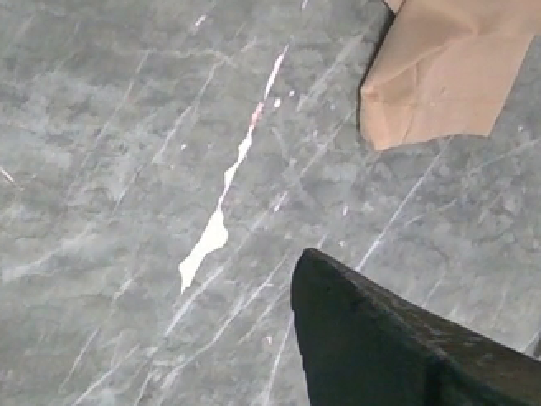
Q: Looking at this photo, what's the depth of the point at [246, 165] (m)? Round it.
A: 0.32 m.
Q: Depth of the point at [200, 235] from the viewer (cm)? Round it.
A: 31 cm.
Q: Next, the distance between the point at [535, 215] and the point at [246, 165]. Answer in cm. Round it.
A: 27 cm.
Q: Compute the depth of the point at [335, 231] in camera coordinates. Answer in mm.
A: 377 mm.
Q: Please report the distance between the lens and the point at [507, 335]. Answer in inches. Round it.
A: 22 in.
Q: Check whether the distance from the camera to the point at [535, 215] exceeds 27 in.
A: No.
